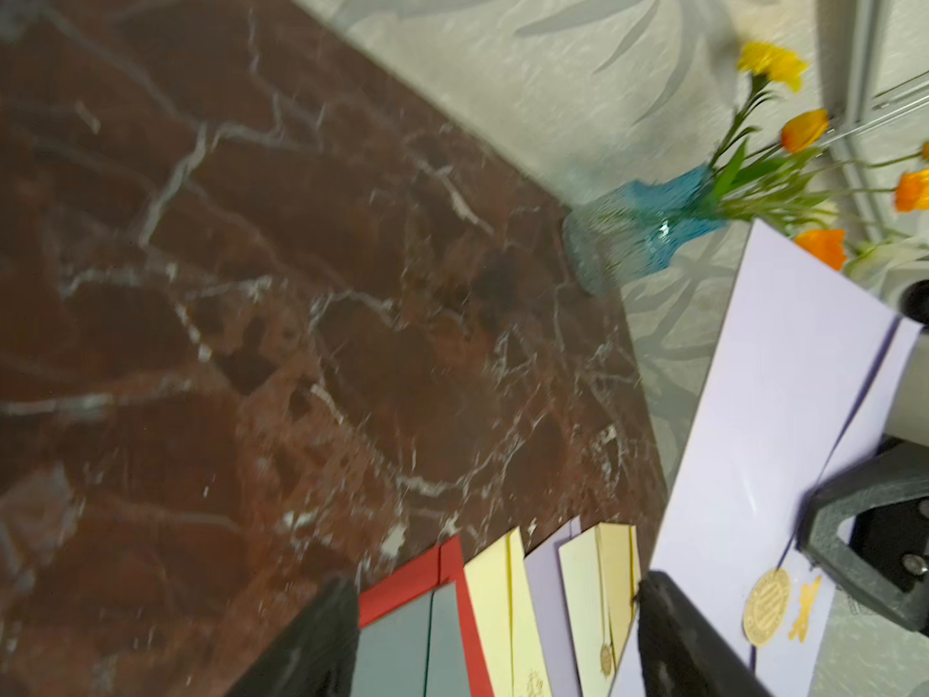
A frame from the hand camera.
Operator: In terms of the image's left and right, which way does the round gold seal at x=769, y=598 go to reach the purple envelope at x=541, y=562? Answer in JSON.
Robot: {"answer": "left"}
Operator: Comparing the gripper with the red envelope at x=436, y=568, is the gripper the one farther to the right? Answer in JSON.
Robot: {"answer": true}
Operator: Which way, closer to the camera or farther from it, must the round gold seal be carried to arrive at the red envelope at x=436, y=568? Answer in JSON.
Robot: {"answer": "farther"}
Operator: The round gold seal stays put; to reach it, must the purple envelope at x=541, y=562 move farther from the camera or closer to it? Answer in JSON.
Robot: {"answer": "closer"}
